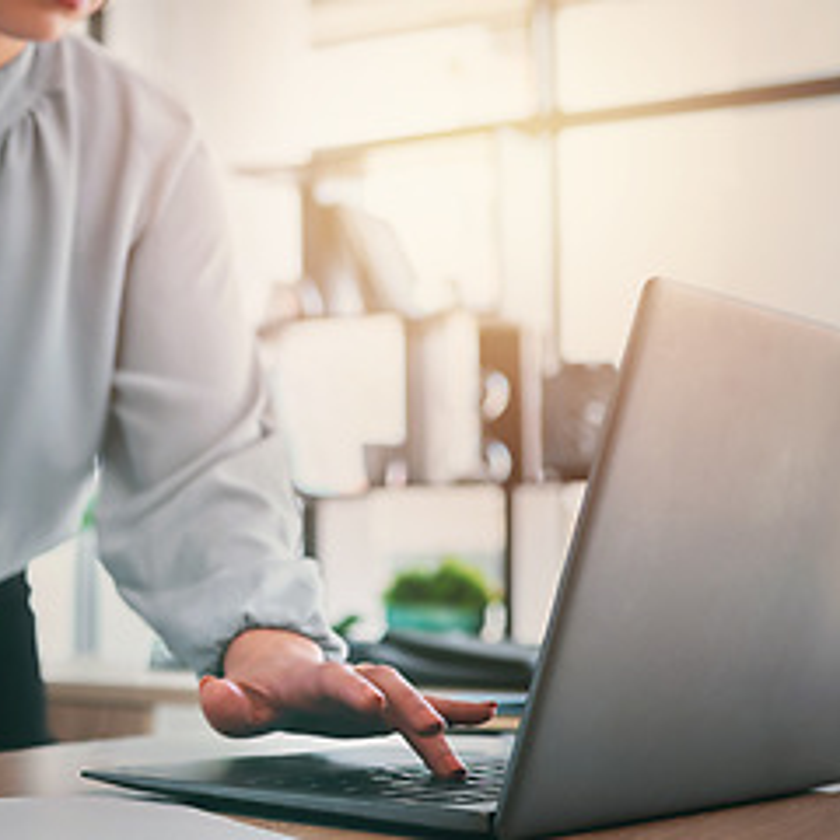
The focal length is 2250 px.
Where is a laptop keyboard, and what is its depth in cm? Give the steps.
Position in the image: (376, 782)
Opposite edges: (225, 775), (502, 785)
Span in the image = √((502 − 225)² + (785 − 775)²) = 277 px
True span ≈ 14.5 cm
Distance = focal length × true span ÷ span in the image = 2250 × 14.5 ÷ 277 = 117.8 cm
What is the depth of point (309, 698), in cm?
128.9
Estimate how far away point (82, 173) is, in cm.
173.9
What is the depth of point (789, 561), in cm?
117.2
